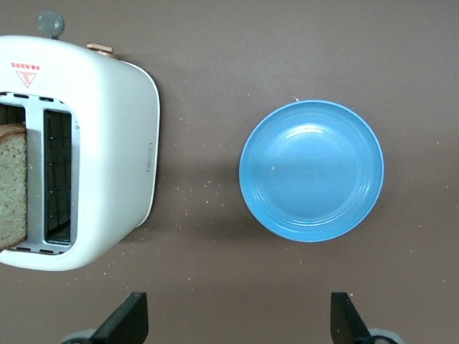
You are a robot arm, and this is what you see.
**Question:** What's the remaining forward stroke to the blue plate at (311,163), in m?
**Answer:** 0.285 m

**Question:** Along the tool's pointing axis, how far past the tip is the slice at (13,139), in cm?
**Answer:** 11.2 cm

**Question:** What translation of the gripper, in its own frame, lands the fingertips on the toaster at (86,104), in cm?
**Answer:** left: 14.4 cm; up: 12.0 cm; forward: 12.1 cm

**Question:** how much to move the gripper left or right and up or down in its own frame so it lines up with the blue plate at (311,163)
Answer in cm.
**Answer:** right: 8.3 cm; up: 6.3 cm

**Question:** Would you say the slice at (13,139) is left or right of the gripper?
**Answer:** left

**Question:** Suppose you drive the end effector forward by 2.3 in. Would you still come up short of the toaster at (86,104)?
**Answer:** yes

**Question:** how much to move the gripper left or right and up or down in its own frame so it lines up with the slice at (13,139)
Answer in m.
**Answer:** left: 0.204 m; up: 0.089 m

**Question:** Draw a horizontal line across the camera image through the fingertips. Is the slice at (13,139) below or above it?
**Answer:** above

